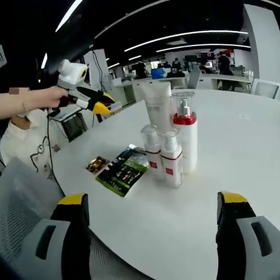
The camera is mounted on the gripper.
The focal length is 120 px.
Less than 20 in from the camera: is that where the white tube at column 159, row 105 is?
Yes.
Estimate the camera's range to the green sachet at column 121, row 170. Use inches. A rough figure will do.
12 in.
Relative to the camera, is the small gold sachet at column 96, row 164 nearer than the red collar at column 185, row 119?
No.
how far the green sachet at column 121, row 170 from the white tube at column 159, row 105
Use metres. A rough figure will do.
0.19 m.
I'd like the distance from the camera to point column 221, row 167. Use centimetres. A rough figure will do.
23 cm.
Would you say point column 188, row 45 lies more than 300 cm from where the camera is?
Yes.
